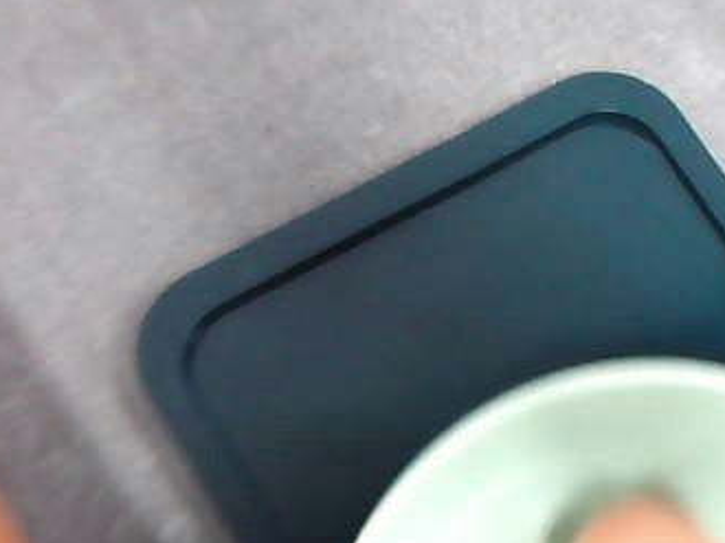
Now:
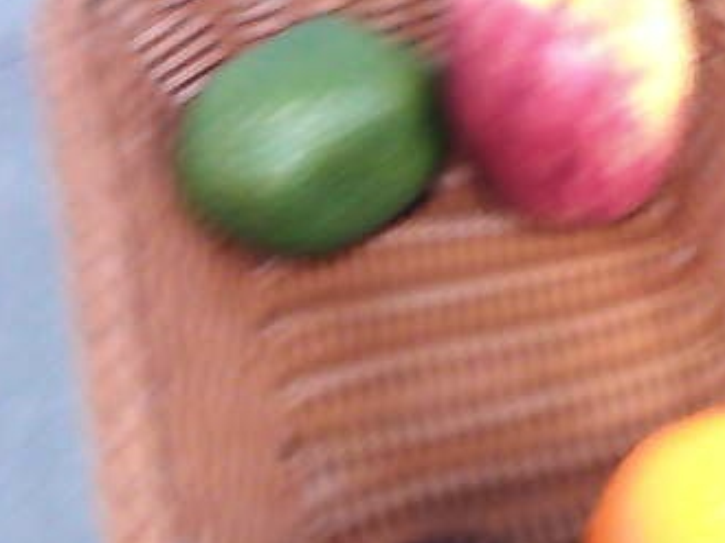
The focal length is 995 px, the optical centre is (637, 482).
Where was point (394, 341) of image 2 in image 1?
out of view
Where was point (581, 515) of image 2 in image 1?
out of view
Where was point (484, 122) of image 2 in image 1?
out of view
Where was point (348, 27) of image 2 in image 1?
out of view
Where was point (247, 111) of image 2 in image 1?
out of view
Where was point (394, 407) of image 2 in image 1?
out of view
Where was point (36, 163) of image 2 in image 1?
out of view
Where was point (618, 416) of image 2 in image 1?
out of view
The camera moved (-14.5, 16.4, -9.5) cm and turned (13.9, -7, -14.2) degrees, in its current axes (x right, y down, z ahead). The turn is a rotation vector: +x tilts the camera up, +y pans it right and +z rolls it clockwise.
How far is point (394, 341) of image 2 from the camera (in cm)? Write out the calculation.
In image 1: out of view, so can't triangulate
Depth by eye ≈ 29.5 cm
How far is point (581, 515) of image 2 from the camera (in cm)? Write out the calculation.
In image 1: out of view, so can't triangulate
Depth by eye ≈ 27.6 cm
